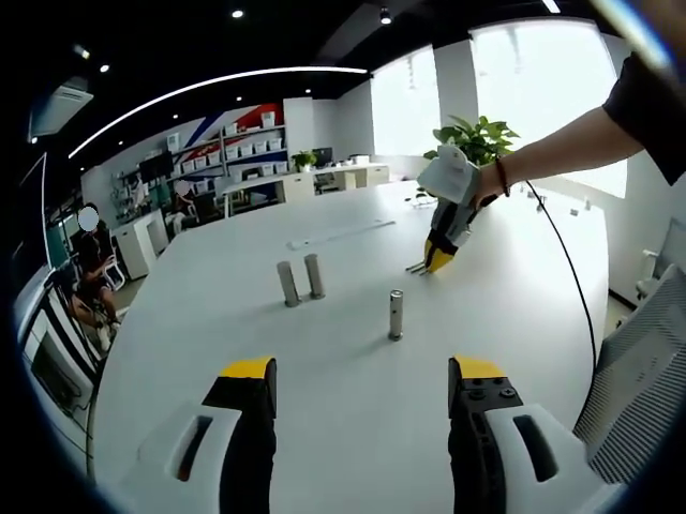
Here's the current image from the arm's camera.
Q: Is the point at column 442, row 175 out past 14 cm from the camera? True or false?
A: True
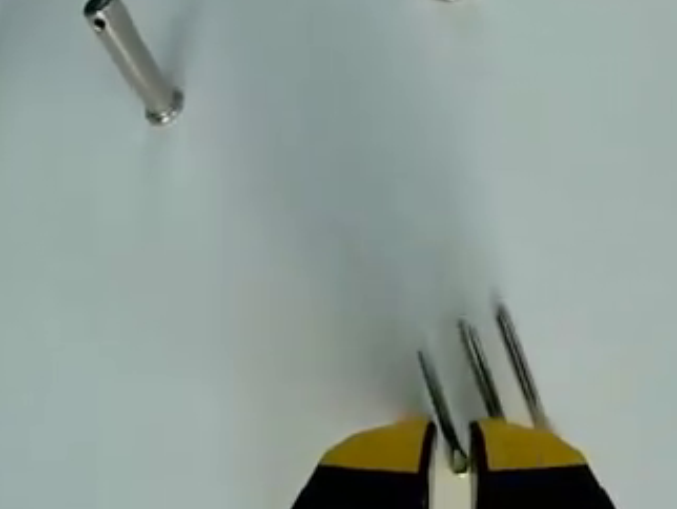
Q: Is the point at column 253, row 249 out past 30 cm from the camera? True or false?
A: False
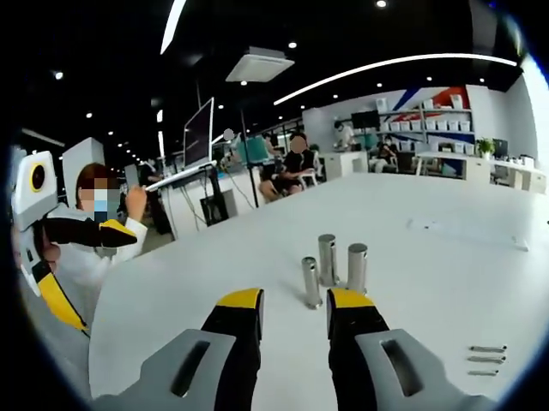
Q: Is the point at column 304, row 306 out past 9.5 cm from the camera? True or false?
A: True
